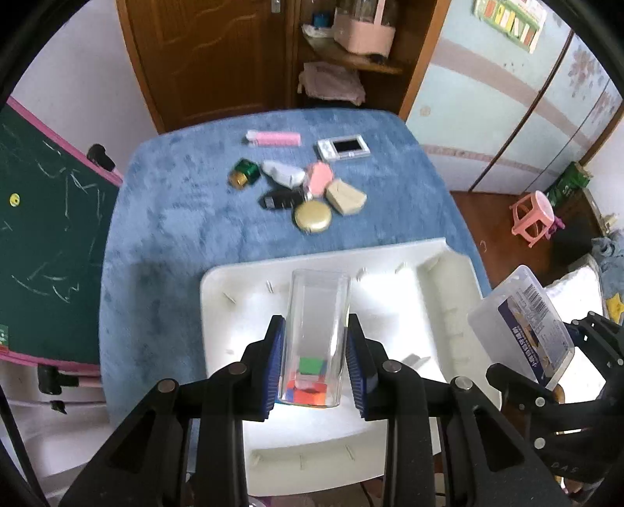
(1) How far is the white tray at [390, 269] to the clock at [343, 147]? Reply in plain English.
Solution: Close to 236 millimeters.
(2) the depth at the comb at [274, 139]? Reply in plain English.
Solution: Roughly 398 millimeters from the viewpoint.
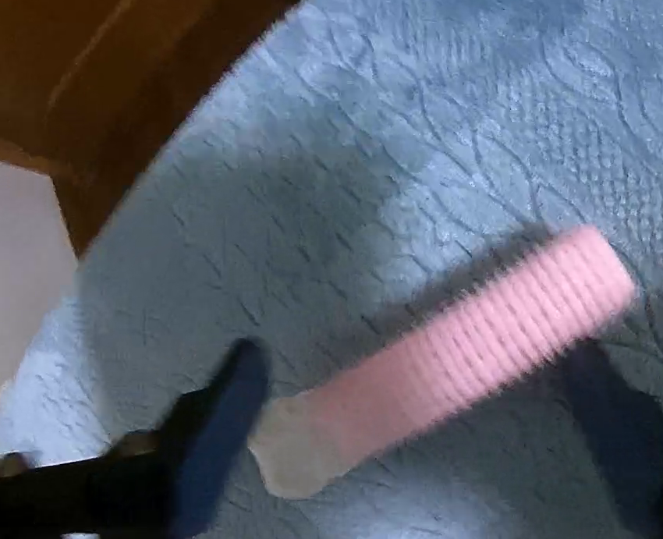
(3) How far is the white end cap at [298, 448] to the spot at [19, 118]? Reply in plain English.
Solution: Close to 1200 millimeters.
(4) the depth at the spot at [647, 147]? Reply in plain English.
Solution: Roughly 104 millimeters from the viewpoint.
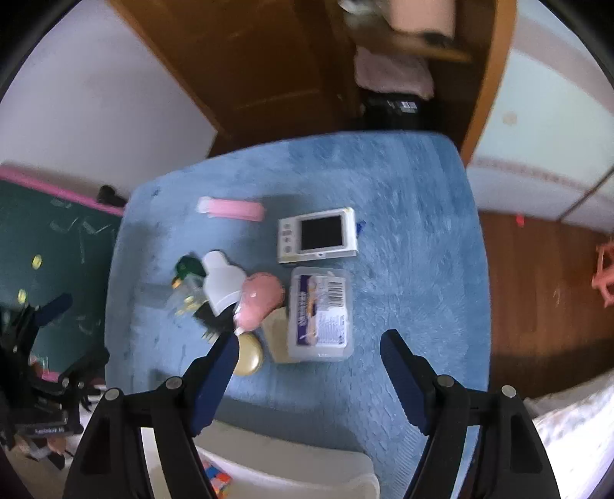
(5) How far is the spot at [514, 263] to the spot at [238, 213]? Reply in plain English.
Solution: Close to 1074 millimeters.
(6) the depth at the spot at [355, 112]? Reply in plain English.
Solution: Roughly 1064 millimeters from the viewpoint.
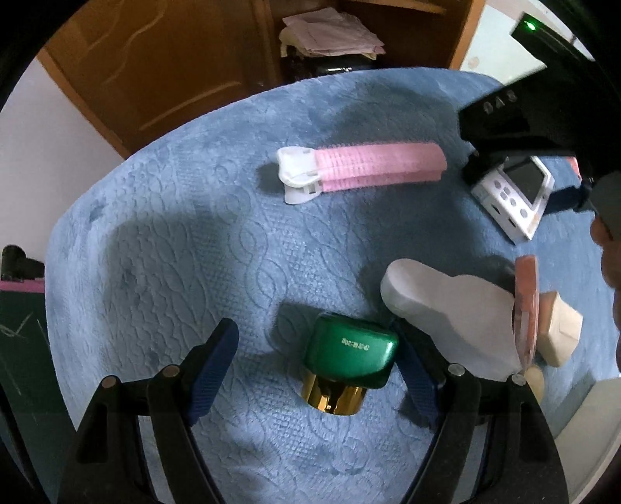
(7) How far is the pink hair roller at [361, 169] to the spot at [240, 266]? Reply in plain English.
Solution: Close to 87 millimeters.
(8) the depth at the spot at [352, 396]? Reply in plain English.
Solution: Roughly 88 millimeters from the viewpoint.
